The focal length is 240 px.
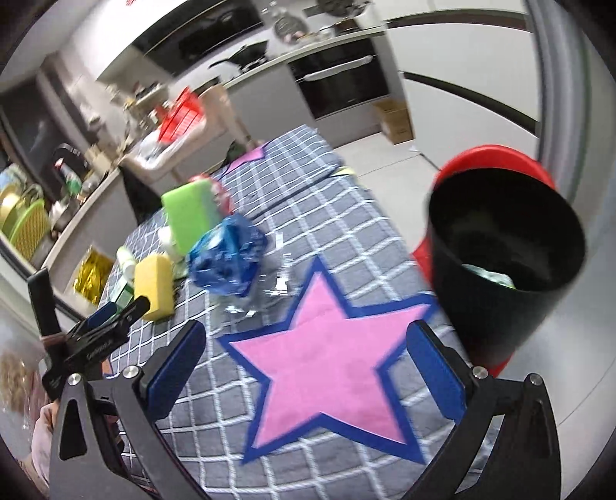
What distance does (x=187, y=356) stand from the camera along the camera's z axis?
0.283 ft

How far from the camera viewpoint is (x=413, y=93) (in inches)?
33.26

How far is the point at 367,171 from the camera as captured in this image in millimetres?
1271

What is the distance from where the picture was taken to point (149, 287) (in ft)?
1.008

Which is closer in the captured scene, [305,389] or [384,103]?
[305,389]

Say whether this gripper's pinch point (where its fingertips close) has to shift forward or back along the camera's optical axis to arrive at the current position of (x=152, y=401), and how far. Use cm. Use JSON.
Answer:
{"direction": "back", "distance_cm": 7.3}

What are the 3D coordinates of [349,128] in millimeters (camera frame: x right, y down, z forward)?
(318, -881, 1483)

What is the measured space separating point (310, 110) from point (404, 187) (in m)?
0.827

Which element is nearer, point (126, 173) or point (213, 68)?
point (126, 173)

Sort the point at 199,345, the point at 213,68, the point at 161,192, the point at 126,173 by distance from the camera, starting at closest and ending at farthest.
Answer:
the point at 199,345 < the point at 126,173 < the point at 161,192 < the point at 213,68

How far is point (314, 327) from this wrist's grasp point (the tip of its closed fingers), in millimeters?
100

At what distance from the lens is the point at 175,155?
591 mm

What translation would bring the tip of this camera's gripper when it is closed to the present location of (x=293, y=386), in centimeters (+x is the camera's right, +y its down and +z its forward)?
(-1.1, 8.4, 6.2)

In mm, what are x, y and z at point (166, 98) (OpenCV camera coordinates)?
(-1189, -1344, 1458)

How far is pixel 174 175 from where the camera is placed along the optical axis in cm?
85.0

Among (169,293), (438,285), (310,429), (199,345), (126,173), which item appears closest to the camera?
(199,345)

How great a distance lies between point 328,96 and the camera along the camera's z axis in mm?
1304

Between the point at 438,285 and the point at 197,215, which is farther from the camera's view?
the point at 197,215

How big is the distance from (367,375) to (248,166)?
537 millimetres

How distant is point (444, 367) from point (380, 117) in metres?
1.631

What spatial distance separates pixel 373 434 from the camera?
0.139m

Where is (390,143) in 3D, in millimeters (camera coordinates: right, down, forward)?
(566, -728, 1369)

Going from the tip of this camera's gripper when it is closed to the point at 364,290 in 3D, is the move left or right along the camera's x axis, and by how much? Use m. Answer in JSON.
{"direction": "right", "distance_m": 0.058}

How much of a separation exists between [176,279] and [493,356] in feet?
1.671

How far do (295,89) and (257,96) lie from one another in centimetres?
24.1

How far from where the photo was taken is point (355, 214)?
0.299 m

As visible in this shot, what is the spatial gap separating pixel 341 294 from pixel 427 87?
983 millimetres
